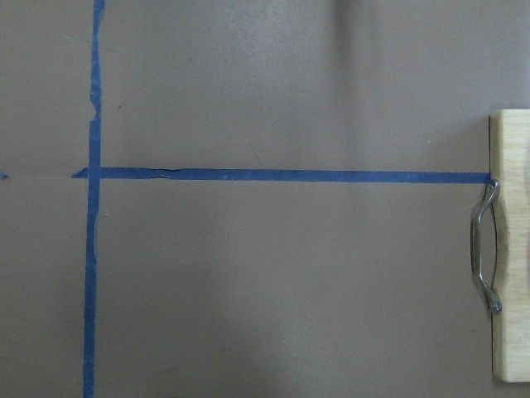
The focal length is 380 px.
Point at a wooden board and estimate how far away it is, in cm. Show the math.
Pixel: (510, 124)
Endpoints: (510, 110), (510, 381)
Size in pixels = 381 - 110 = 271 px
Real size ≈ 23.6 cm
Distance from the camera = focal length * real size / size in pixels = 380 * 23.6 / 271 = 33.1 cm
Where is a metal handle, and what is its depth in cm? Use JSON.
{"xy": [493, 186], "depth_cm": 33.9}
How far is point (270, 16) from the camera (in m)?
0.342
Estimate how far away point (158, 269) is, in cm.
33.3
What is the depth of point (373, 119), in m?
0.345
